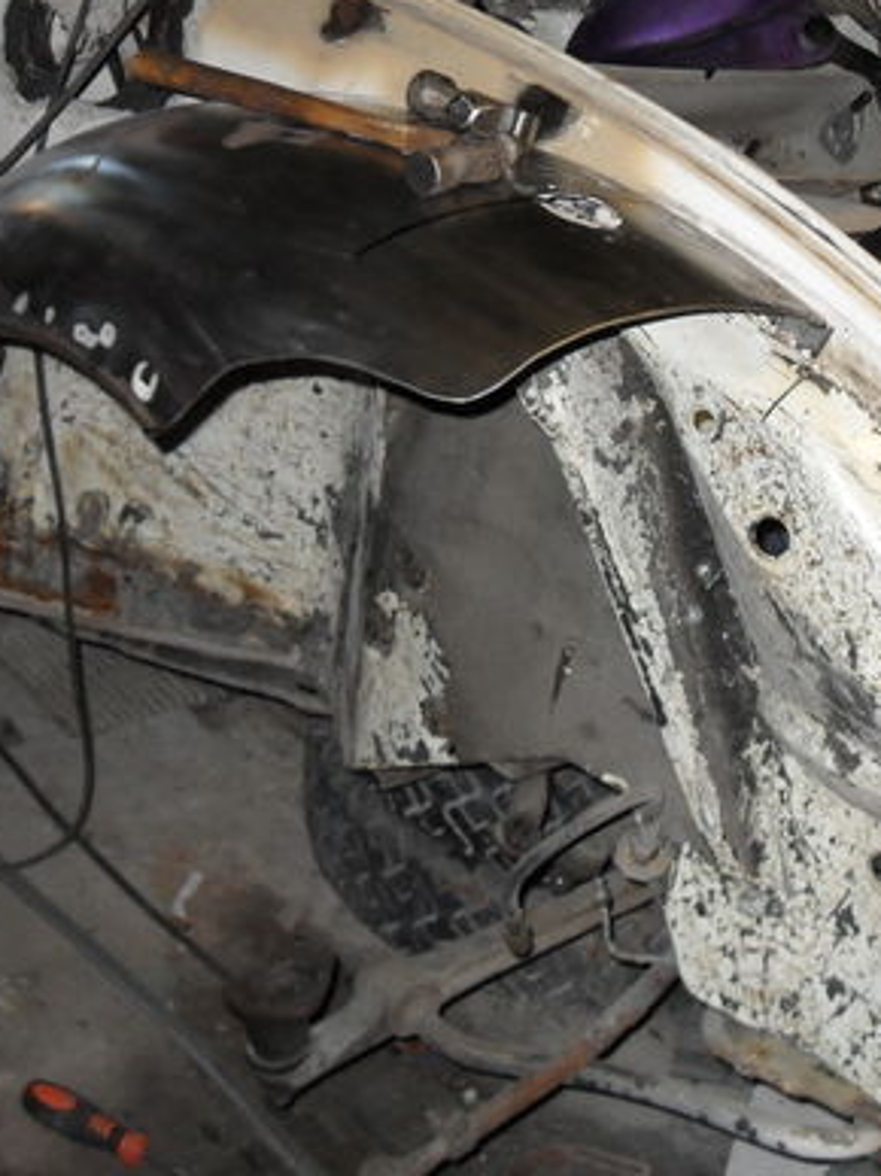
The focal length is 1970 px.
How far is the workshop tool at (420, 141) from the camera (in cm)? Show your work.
Opposite edges: (170, 55), (531, 192)
Real span parallel to the image plane: about 28.2 cm
Span in the image = sqrt((531 - 170)^2 + (192 - 55)^2) = 386 px
Distance from the camera = focal length * real span / span in the image = 1970 * 28.2 / 386 = 143.9 cm
